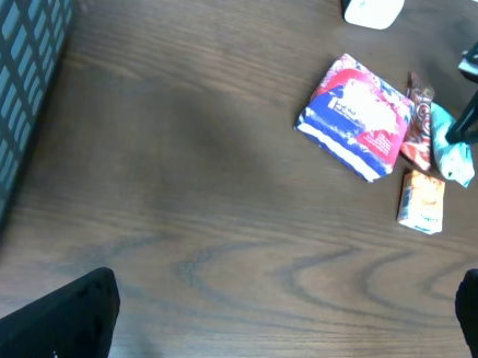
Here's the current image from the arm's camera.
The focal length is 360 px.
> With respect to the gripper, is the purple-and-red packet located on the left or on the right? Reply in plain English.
Right, that's it.
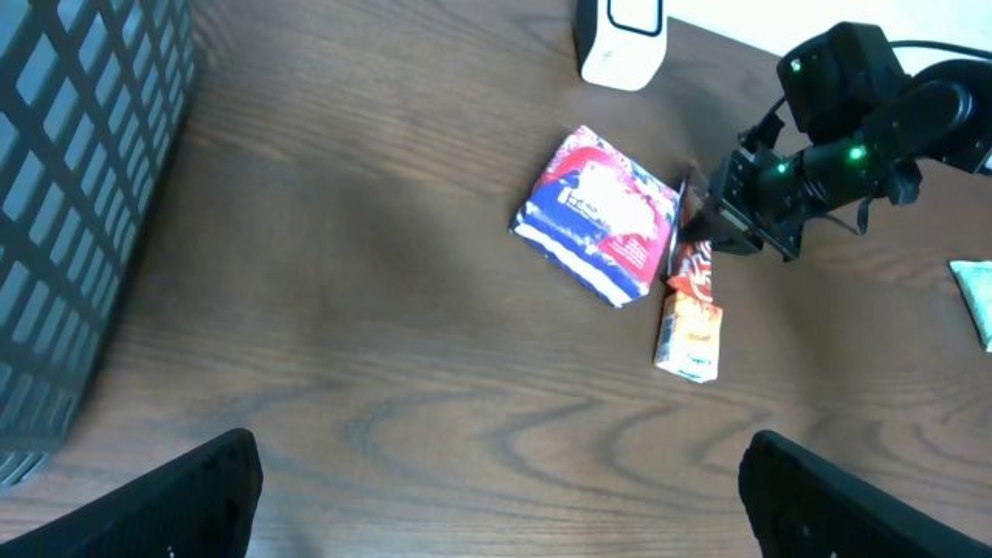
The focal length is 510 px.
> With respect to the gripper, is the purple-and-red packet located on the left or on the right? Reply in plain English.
Right, that's it.
